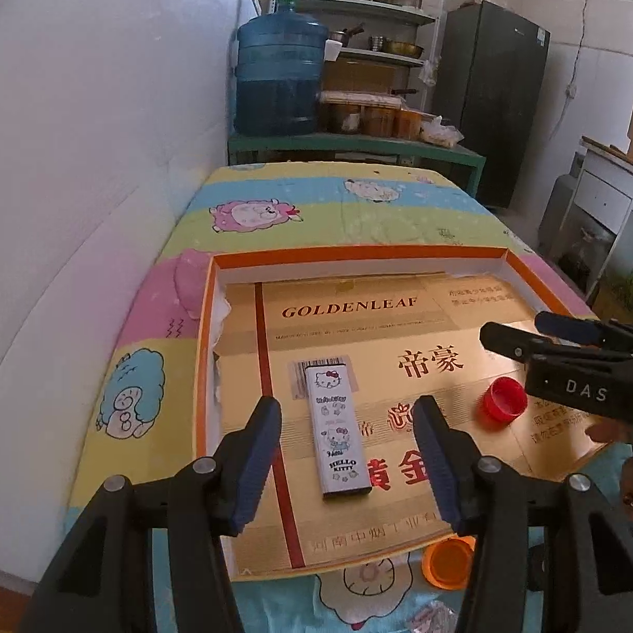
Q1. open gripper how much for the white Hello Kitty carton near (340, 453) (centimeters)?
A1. 2.5 cm

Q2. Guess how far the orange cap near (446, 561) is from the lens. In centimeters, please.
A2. 11.8 cm

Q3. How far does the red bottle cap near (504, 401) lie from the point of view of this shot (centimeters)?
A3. 19.7 cm

